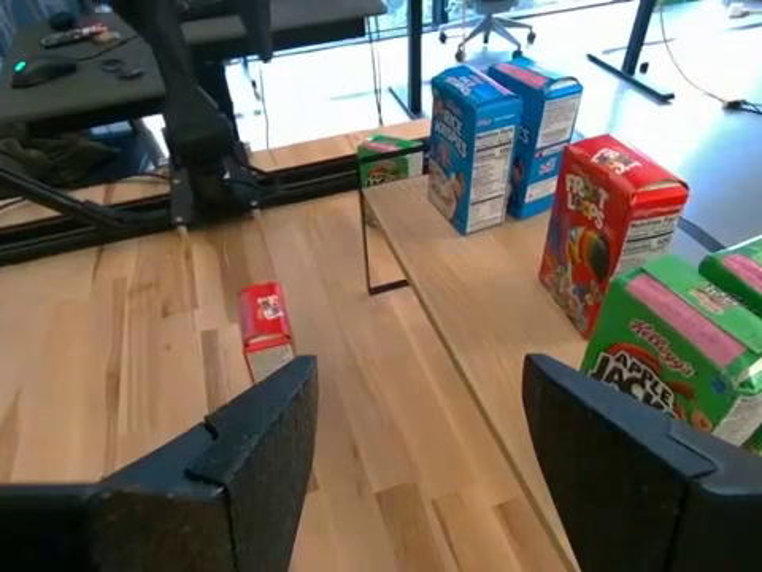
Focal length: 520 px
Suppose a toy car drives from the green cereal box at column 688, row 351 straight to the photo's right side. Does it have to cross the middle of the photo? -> no
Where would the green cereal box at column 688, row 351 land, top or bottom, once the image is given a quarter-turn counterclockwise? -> top
